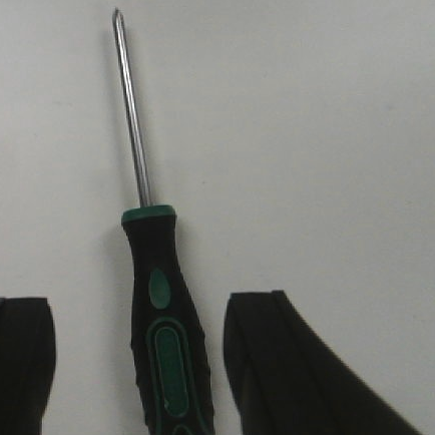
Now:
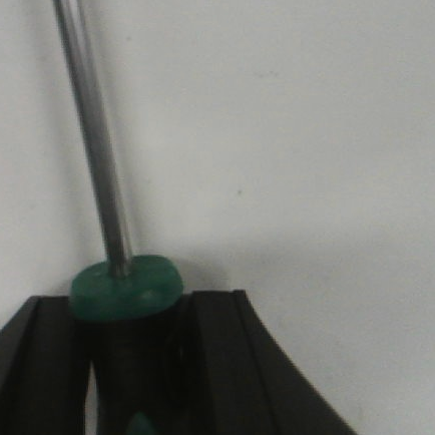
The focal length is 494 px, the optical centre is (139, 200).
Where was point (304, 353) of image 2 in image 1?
[255, 282]
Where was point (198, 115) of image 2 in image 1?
[196, 153]
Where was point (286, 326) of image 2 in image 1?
[244, 265]
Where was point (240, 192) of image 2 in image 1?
[217, 191]
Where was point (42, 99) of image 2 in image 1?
[124, 143]
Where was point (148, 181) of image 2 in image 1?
[172, 183]
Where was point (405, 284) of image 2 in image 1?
[307, 244]
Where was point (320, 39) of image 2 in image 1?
[252, 122]
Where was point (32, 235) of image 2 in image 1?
[113, 207]
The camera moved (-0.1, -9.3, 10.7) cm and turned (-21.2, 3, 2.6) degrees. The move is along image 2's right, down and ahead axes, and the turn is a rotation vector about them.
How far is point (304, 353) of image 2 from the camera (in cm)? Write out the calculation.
Same point in image 1: (255, 282)
Lens distortion: small
Without the rotation = (255, 282) rotated by (21.2, -3, -2.6) degrees = (228, 92)
Disparity in y = 92 - 353 = -261 px
Pixels from centre = 92 - 200 = -108 px
Depth = (focal length * move down - pixels from centre * move ahead) / disparity = (494 * (-9.3) - (-108) * 10.7) / (-261) = (-4594.2 - (-1155.6)) / (-261) = -3438.6 / (-261) = 13.2 cm
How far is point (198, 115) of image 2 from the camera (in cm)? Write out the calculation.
Same point in image 1: (196, 153)
Lens distortion: small
Without the rotation = (196, 153) rotated by (21.2, -3, -2.6) degrees = (168, -49)
Disparity in y = -49 - 115 = -164 px
Pixels from centre = -49 - 200 = -249 px
Depth = (focal length * move down - pixels from centre * move ahead) / disparity = (494 * (-9.3) - (-249) * 10.7) / (-164) = (-4594.2 - (-2664.3)) / (-164) = -1929.9 / (-164) = 11.8 cm
